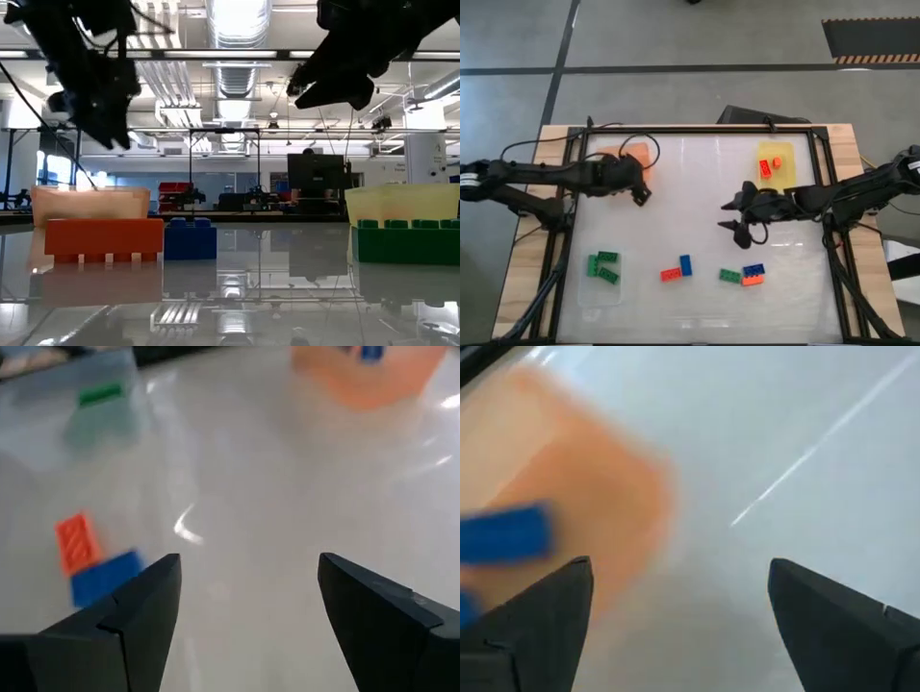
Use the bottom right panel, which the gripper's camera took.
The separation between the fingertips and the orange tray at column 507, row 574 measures 173 mm.
